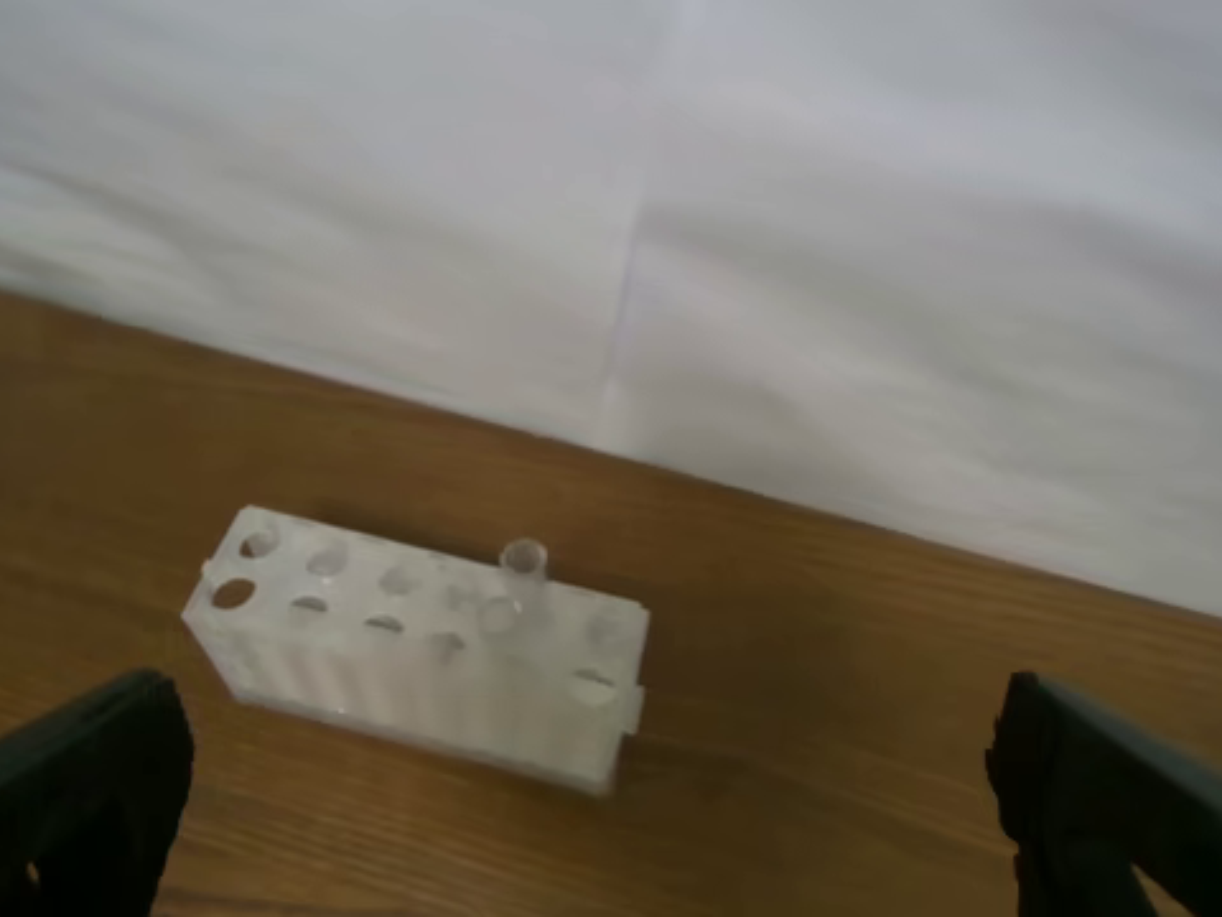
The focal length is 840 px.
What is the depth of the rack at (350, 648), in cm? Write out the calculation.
True size ≈ 18.2 cm
Opposite edges: (203, 572), (643, 690)
Size in pixels = √((643 - 203)² + (690 - 572)²) = 456 px
Depth = focal length × true size / size in pixels = 840 × 18.2 / 456 = 33.5 cm
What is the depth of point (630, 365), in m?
0.444
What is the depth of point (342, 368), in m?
0.507
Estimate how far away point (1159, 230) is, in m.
0.316
